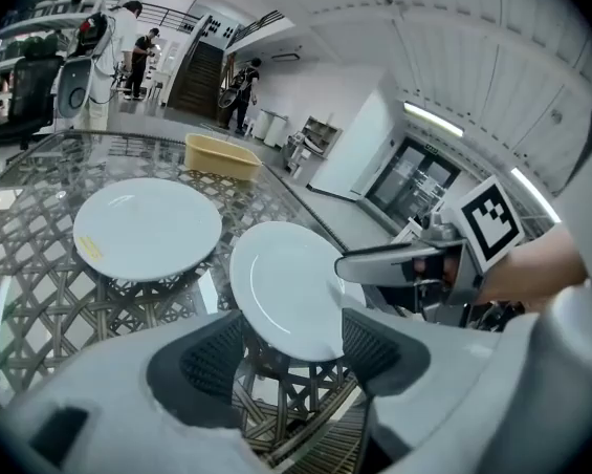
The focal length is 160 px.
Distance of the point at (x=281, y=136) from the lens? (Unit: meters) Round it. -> 3.35 m.
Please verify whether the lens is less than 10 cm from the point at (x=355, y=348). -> Yes.
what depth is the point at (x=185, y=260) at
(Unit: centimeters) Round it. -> 12 cm.
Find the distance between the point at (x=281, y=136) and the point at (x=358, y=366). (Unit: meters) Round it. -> 4.11 m.
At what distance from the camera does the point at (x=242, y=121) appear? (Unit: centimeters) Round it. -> 286 cm.
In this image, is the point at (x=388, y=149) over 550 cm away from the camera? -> No.
